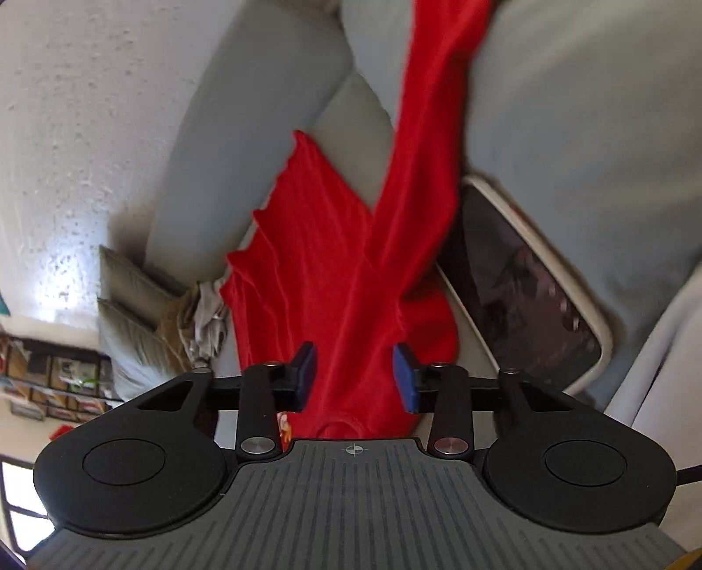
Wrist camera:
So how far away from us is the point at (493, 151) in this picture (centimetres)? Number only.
19.6
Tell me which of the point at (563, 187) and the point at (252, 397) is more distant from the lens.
point at (563, 187)
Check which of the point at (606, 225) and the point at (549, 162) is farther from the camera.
point at (549, 162)
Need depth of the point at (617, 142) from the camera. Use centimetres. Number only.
11.2
